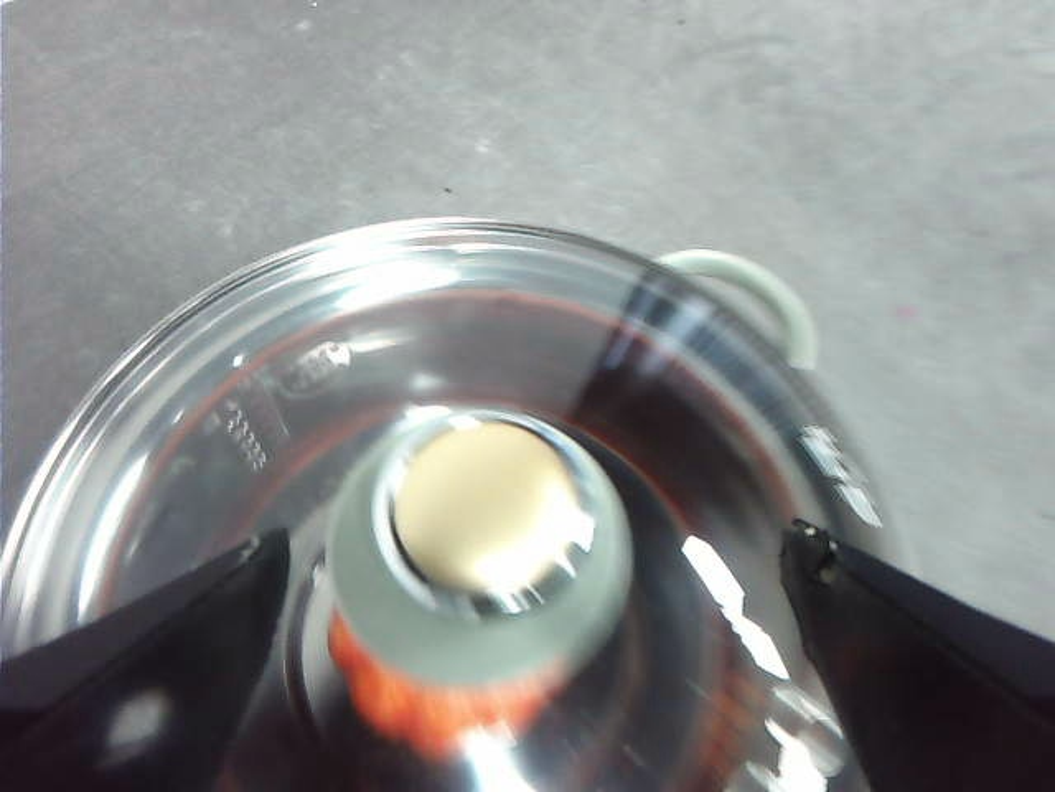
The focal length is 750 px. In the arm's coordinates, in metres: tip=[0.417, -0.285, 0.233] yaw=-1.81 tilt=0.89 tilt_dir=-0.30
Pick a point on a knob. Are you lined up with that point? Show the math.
Knob: pixel (487, 513)
Spot straight below the gripper: (529, 594)
Offset right in the picture: about -0.009 m
Offset up in the picture: about 0.015 m
Picture right, in the arm's axes = (cos(yaw), sin(yaw)) = (cos(-1.81), sin(-1.81)) = (-0.237, -0.972)
Picture up, in the arm's axes = (-sin(yaw), cos(yaw)) = (0.972, -0.237)
Move = offset right * picture right + offset up * picture up = -0.009 * (-0.237, -0.972) + 0.015 * (0.972, -0.237) = (0.017, 0.005) m
New position = tip + move = (0.417, -0.285) + (0.017, 0.005) = (0.434, -0.280) m
Length of the move = sqrt(0.017^2 + 0.005^2) = 0.018 m
Lined up (within 0.02 m)? 0.018 < 0.02, so yes
